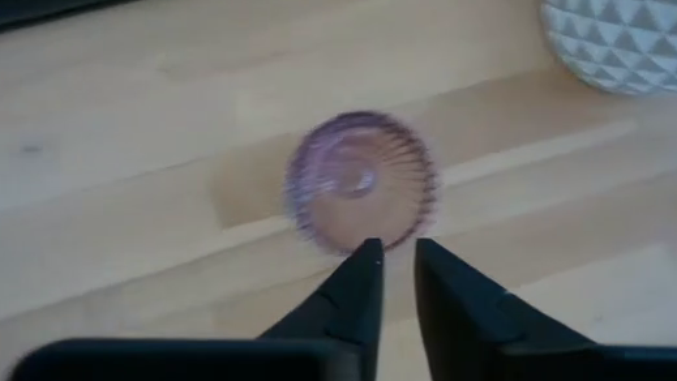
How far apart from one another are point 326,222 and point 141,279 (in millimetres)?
153

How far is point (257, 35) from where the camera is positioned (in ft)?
0.847

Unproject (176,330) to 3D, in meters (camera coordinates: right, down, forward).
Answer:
(-0.106, 0.092, 0.282)

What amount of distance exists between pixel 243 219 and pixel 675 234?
305 millimetres

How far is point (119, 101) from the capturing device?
0.851 ft

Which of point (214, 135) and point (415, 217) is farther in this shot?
point (214, 135)

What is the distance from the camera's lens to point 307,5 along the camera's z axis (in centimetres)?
25.7

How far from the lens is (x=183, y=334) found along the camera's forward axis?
0.928 feet

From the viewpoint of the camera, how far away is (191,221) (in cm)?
27.2

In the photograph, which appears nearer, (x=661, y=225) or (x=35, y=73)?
(x=35, y=73)

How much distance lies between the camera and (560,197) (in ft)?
0.929

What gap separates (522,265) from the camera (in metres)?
0.289

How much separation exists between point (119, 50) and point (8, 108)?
0.074 meters

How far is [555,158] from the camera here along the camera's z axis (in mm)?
279

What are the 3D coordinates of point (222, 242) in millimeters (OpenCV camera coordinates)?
(-74, 33, 275)

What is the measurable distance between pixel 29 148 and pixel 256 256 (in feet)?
0.495

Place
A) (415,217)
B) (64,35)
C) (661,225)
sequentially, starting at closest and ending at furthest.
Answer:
(415,217) < (64,35) < (661,225)
